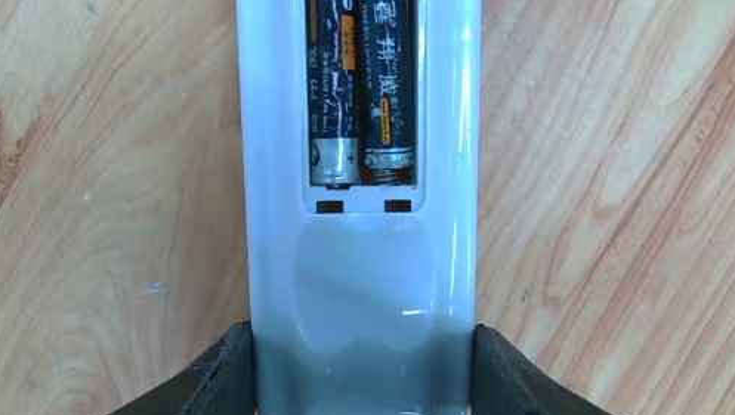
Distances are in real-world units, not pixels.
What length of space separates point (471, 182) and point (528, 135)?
0.095 ft

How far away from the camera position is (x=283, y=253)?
12.8 centimetres

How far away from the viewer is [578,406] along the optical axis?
96 millimetres

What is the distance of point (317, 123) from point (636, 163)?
7.8cm

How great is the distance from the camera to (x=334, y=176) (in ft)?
0.419

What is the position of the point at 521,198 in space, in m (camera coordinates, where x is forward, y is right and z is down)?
(0.152, 0.036, -0.002)

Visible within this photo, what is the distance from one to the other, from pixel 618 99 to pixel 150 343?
12.4 centimetres

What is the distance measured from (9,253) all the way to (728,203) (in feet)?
0.560

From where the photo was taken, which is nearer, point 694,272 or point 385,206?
point 385,206

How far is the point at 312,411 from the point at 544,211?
71 millimetres

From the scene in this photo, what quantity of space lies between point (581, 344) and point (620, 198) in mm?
37

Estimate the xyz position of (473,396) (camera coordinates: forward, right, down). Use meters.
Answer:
(0.137, 0.023, 0.041)

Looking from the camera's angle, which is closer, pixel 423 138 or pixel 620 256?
pixel 423 138

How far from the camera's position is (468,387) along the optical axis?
5.39 inches

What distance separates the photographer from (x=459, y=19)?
0.125 meters

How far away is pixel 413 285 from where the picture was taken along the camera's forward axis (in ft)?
0.427

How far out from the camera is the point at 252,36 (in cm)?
12.4

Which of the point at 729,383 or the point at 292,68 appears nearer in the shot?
the point at 292,68

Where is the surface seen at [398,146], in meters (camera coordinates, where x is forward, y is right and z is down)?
(0.128, 0.006, -0.012)

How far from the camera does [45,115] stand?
0.467ft

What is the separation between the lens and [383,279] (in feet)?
0.425
